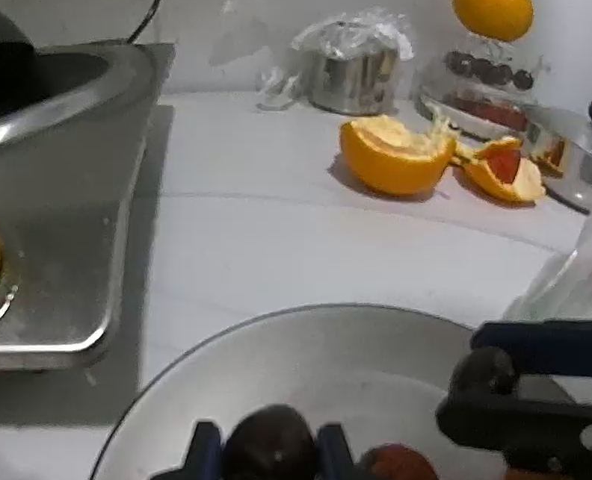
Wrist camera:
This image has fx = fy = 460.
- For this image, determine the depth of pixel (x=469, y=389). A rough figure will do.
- The estimated depth of pixel (x=469, y=389) from the camera is 12 cm.
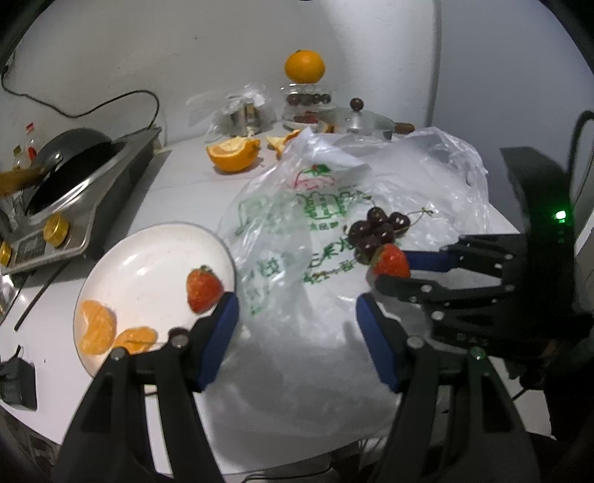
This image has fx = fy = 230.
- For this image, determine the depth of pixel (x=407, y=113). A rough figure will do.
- The estimated depth of pixel (x=407, y=113) from the camera is 71 cm.
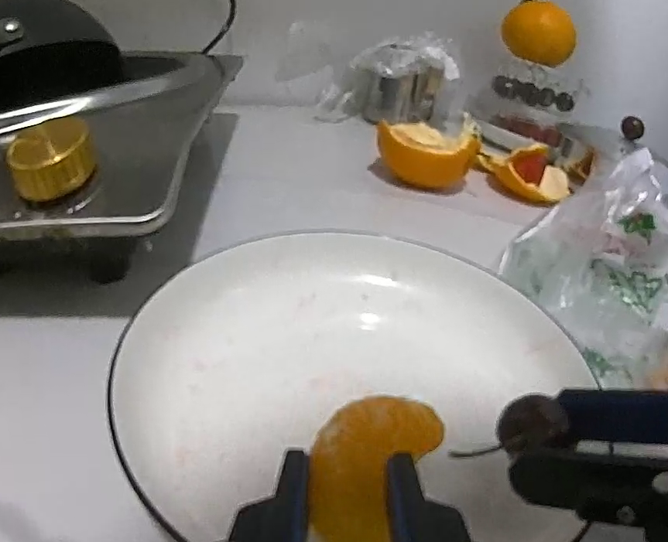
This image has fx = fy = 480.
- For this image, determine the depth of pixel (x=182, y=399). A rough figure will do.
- The estimated depth of pixel (x=182, y=399) from the camera is 17 cm.
